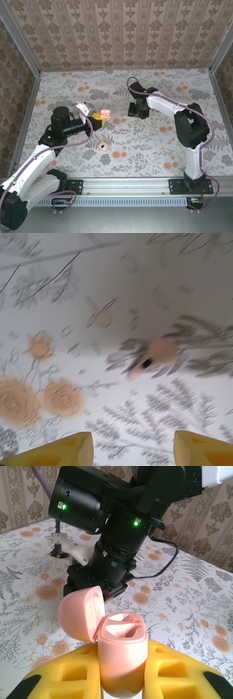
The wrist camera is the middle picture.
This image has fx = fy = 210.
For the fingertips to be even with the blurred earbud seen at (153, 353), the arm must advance 4.3 cm.
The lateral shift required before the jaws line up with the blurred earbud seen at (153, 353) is 1.3 cm right.
